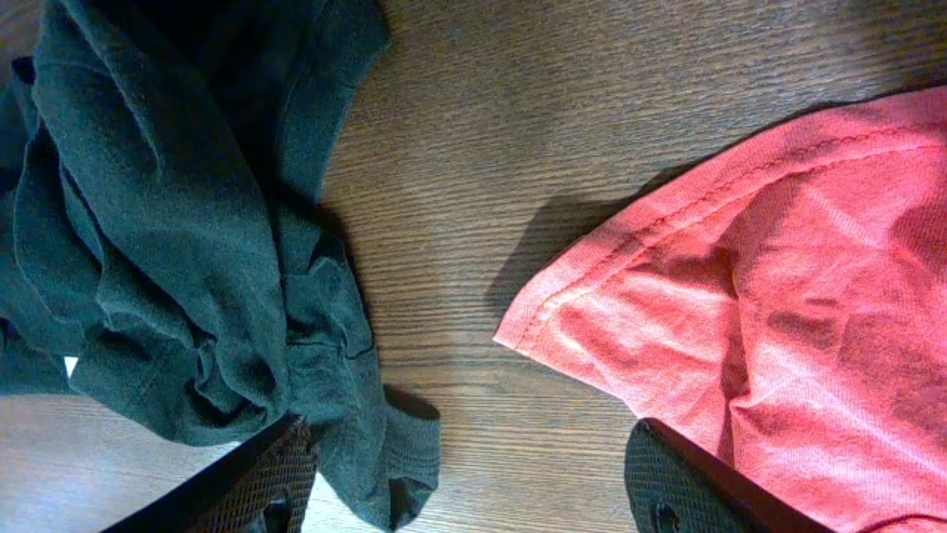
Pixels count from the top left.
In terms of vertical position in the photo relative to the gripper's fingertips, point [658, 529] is further down.
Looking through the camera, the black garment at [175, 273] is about 15.4 centimetres away.
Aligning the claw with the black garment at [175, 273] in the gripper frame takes 9.5 centimetres left and 0.5 centimetres up.
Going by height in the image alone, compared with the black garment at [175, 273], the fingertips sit lower.
